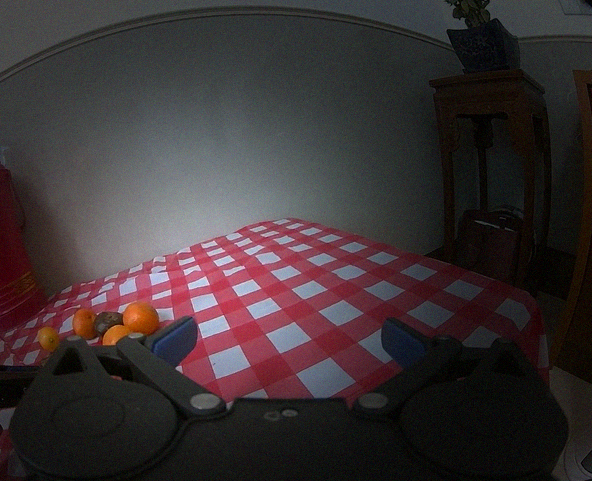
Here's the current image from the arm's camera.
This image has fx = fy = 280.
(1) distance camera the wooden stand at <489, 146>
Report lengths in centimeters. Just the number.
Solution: 83.6
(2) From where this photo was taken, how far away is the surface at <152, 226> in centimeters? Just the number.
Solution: 55.1
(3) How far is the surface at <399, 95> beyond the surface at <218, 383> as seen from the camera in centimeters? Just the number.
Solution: 58.1
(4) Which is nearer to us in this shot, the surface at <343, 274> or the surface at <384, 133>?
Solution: surface at <343, 274>
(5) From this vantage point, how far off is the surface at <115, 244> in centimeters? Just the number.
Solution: 51.9
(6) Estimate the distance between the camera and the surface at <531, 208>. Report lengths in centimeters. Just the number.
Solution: 55.7
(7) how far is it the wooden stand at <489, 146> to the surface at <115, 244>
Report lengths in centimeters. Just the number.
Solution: 119.7
